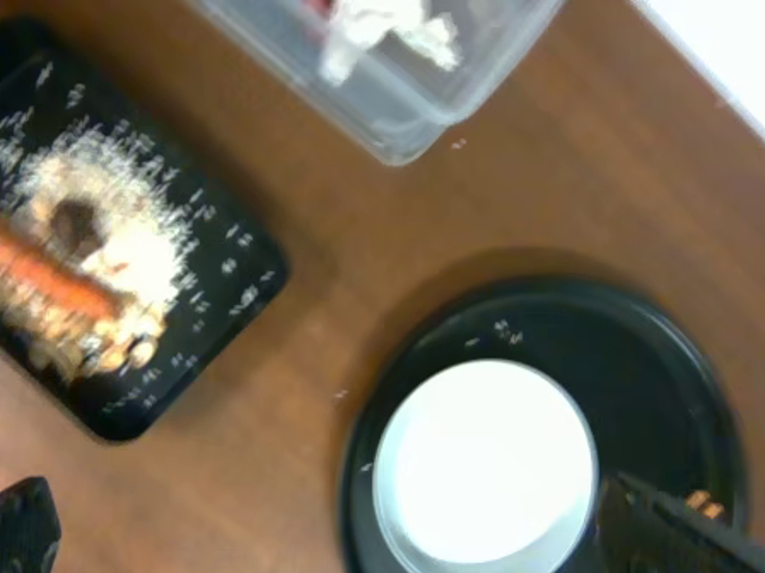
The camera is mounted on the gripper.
The TCP, moving up or down in the tool frame to center on the black tray at <16, 86>, needs to go 40 millimeters up.
The TCP must translate sideways to align with the black tray at <16, 86>, by 237 millimeters left.
In the pointing direction, the distance still to close between the jaws and the black tray at <16, 86> is 373 millimeters.
